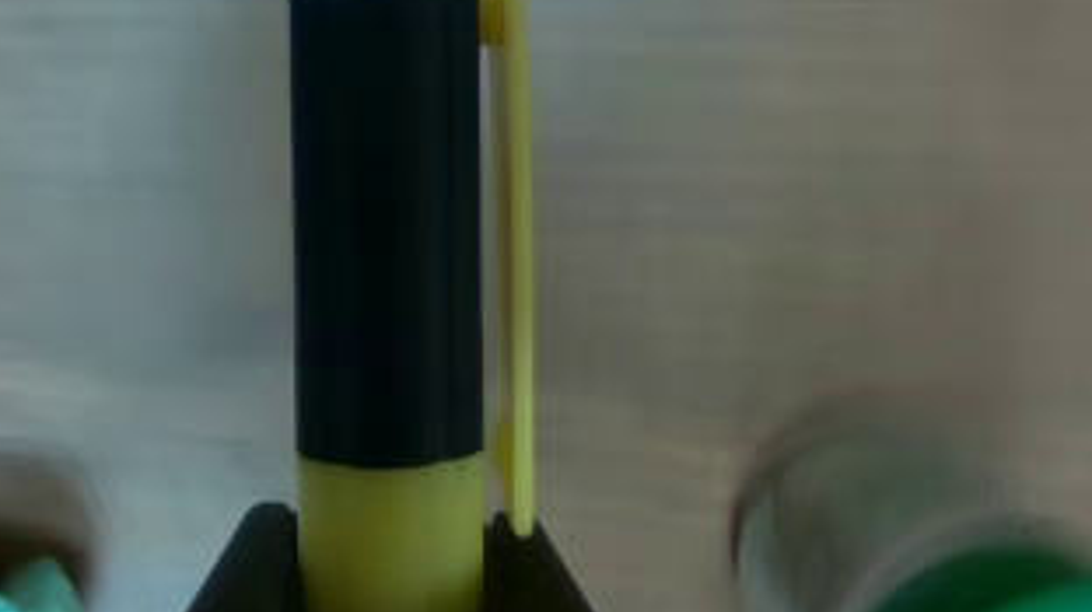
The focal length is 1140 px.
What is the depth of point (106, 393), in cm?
26.7
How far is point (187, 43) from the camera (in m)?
0.25
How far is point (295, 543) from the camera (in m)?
0.08
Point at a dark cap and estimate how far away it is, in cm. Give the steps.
Pixel: (386, 29)
Endpoints: (295, 220), (477, 220)
Size in the image = 477 - 295 = 182 px
Real size ≈ 1.3 cm
Depth = focal length · real size / size in the image = 1140 · 1.3 / 182 = 8.1 cm
